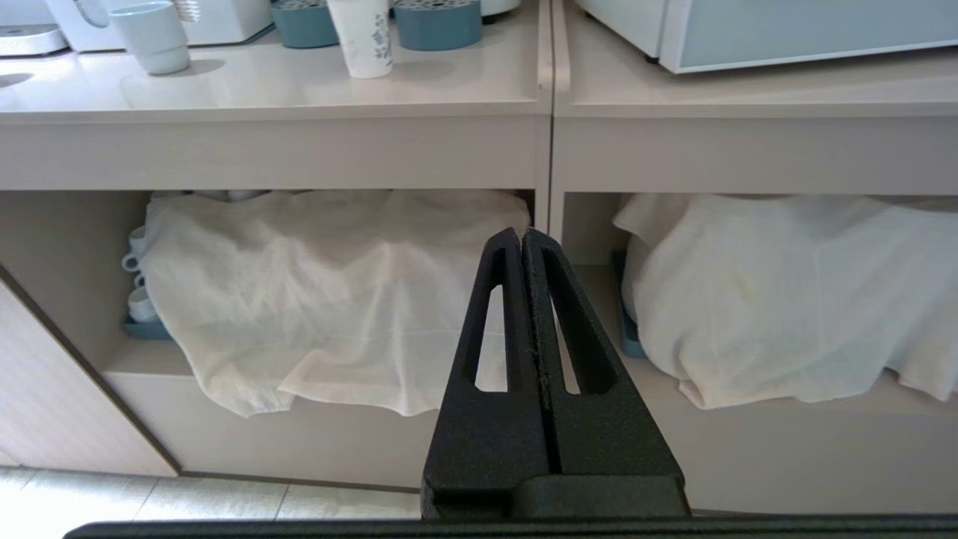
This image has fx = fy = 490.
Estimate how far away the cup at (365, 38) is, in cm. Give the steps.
Real size: about 5.7 cm
Edges: (339, 40), (390, 37)
Size in pixels = sqrt((390 - 339)^2 + (40 - 37)^2) = 51 px
Depth = focal length * real size / size in pixels = 490 * 5.7 / 51 = 54.8 cm
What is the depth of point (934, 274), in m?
0.67
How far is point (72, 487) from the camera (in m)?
1.15
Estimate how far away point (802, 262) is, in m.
0.69
